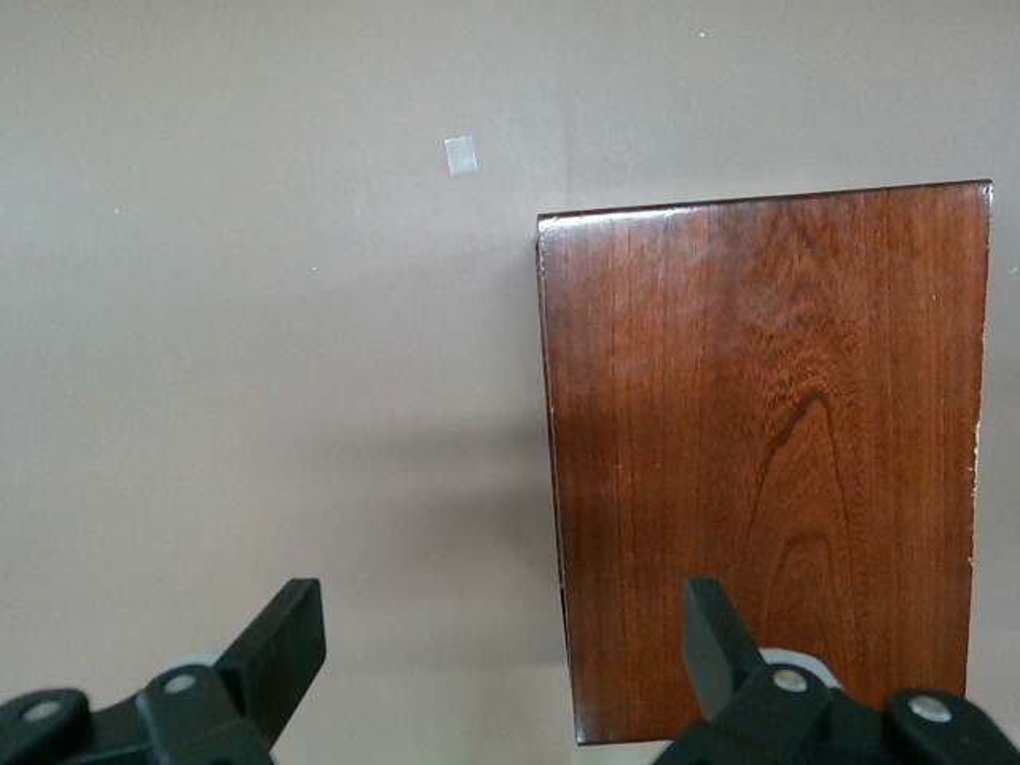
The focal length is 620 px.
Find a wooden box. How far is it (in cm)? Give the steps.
Position in the image: (765, 462)
Edges: (552, 480), (976, 449)
Apparent size = sqrt((976 - 552)^2 + (480 - 449)^2) = 425 px
Physical size: about 25.5 cm
Depth = focal length * physical size / apparent size = 620 * 25.5 / 425 = 37.2 cm
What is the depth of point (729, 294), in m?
0.35
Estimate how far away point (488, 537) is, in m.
0.60
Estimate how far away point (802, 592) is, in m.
0.39
